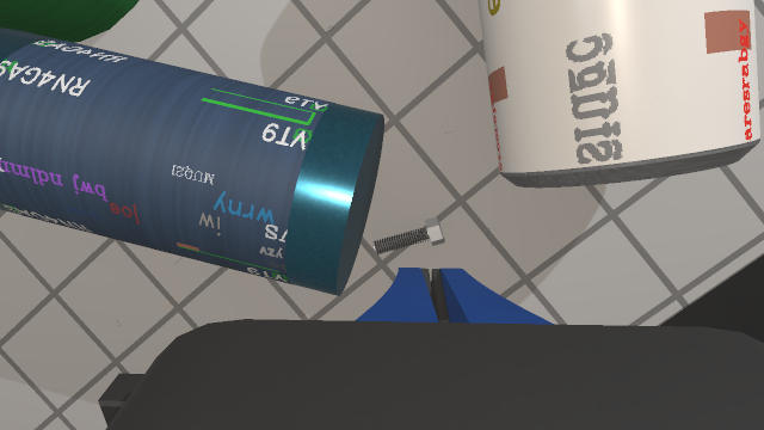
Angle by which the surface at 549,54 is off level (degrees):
43
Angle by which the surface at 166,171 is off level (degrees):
1
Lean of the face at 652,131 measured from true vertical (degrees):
82
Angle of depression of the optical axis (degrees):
80
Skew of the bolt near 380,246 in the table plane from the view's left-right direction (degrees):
17
